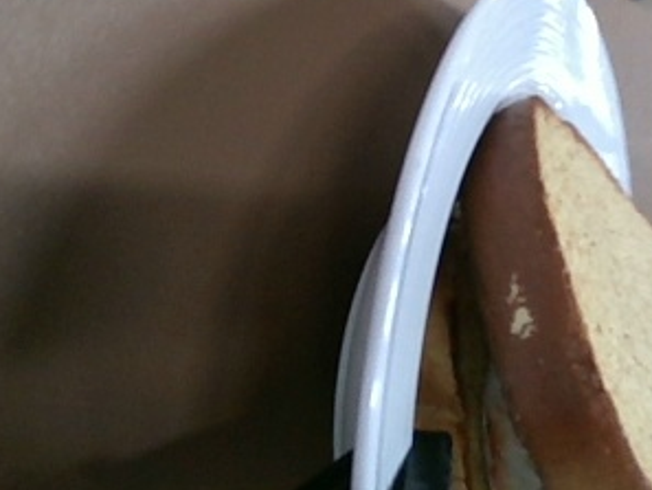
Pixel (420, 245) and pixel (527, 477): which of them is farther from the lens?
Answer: Pixel (527, 477) sits farther back.
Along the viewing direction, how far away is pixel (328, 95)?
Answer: That's 8.0 inches.
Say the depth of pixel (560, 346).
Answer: Roughly 6.3 inches from the viewpoint.
